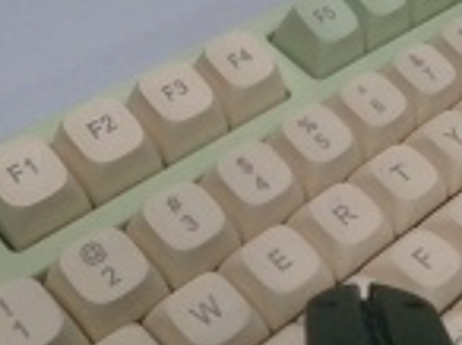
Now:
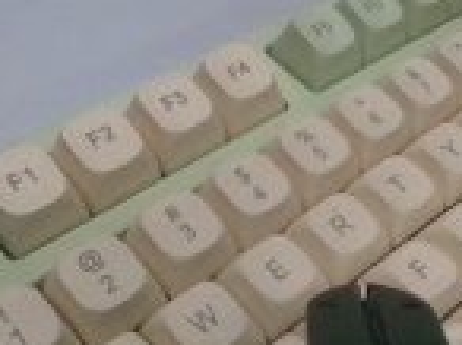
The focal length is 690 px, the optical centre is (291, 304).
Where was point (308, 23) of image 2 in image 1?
[310, 10]
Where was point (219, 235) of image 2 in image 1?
[222, 226]
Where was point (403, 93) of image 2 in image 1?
[406, 80]
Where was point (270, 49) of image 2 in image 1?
[272, 36]
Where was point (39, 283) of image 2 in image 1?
[42, 275]
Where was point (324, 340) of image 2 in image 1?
on the gripper
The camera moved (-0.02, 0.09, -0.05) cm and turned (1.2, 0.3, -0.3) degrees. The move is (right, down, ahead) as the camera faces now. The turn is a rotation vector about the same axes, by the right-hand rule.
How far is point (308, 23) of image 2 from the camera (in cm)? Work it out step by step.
Same point in image 1: (310, 10)
Lens distortion: small
Without the rotation = (310, 10) rotated by (-1.2, -0.3, 0.3) degrees = (308, 27)
Parallax in y = 27 - 23 = 4 px, too small to triangulate
Depth ≈ 17.4 cm
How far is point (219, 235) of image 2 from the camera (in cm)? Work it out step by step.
Same point in image 1: (222, 226)
Lens distortion: small
Without the rotation = (222, 226) rotated by (-1.2, -0.3, 0.3) degrees = (219, 240)
Parallax in y = 240 - 235 = 5 px, too small to triangulate
Depth ≈ 14.0 cm
